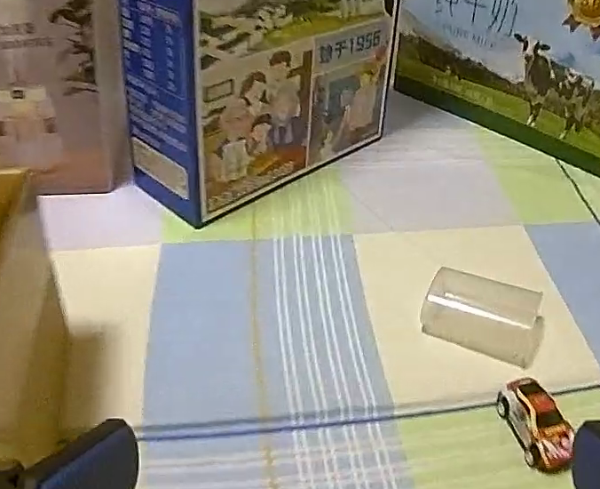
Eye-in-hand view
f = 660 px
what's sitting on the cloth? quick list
toy car, clear plastic cylinder, several boxes
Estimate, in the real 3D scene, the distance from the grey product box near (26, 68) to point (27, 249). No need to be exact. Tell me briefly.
distance from the grey product box near (26, 68) to point (27, 249) is roughly 21 centimetres
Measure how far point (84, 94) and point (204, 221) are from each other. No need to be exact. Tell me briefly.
Point (84, 94) and point (204, 221) are 14 centimetres apart.
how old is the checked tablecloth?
Can't tell its age from a photo.
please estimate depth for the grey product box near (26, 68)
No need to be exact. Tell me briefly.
The distance between the lens and the grey product box near (26, 68) is 46 centimetres.
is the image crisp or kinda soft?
a bit soft and grainy
